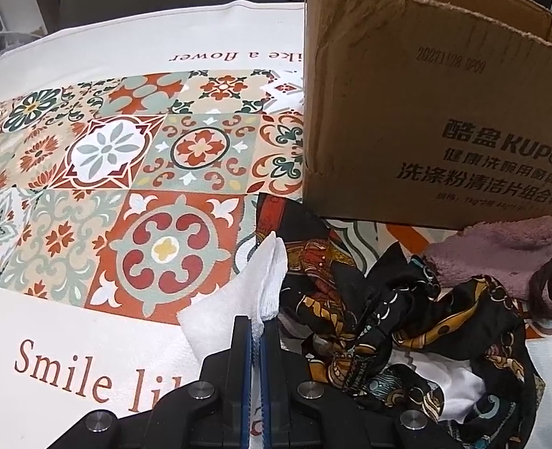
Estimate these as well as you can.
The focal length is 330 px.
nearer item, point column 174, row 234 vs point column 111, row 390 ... point column 111, row 390
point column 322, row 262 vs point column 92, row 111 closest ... point column 322, row 262
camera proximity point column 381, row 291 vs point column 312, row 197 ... point column 381, row 291
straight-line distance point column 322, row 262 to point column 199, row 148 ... 15.9 centimetres
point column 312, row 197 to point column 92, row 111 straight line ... 27.9 centimetres
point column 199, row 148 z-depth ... 26.9 centimetres
